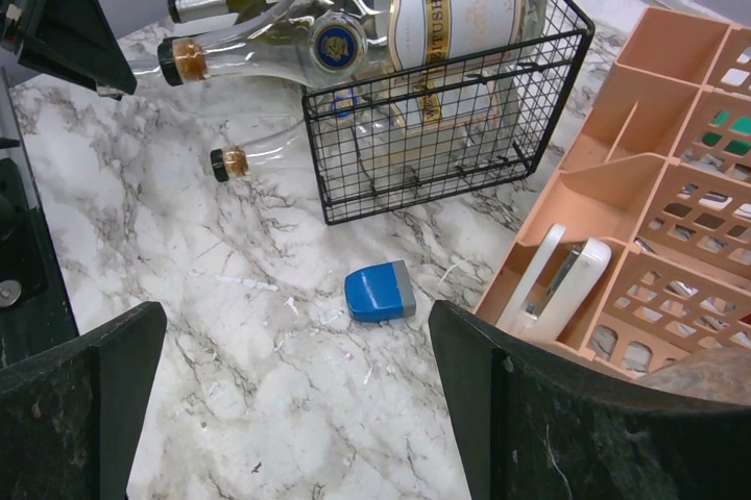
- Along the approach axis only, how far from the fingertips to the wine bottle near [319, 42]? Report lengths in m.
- 0.20 m.
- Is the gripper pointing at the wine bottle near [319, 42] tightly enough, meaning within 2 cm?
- Yes.
